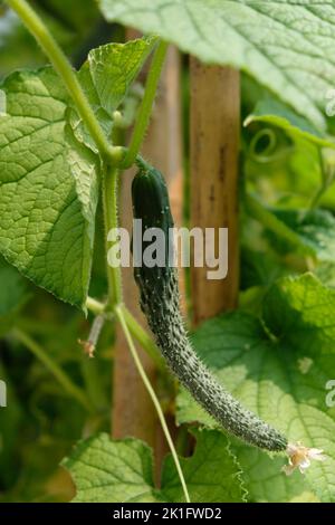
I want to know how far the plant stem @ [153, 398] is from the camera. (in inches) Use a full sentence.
In camera coordinates, the plant stem @ [153, 398] has a depth of 30.9 in.
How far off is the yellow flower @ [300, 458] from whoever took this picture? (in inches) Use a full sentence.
As far as I can tell, the yellow flower @ [300, 458] is 29.6 in from the camera.
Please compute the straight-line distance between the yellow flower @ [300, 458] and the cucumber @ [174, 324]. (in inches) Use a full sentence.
The vector from the yellow flower @ [300, 458] to the cucumber @ [174, 324] has a length of 4.4 in.
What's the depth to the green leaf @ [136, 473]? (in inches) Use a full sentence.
The green leaf @ [136, 473] is at a depth of 32.9 in.
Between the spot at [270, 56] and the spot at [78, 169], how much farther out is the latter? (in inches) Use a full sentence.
The spot at [78, 169] is farther from the camera than the spot at [270, 56] by 3.8 in.
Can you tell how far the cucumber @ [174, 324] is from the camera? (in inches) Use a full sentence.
From the viewpoint of this photo, the cucumber @ [174, 324] is 29.0 in away.
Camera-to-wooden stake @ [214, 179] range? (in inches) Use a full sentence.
Seen from the camera, the wooden stake @ [214, 179] lies at a depth of 34.4 in.
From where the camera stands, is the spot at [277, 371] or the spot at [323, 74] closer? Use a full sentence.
Of the two, the spot at [277, 371] and the spot at [323, 74], the one nearest the camera is the spot at [323, 74].
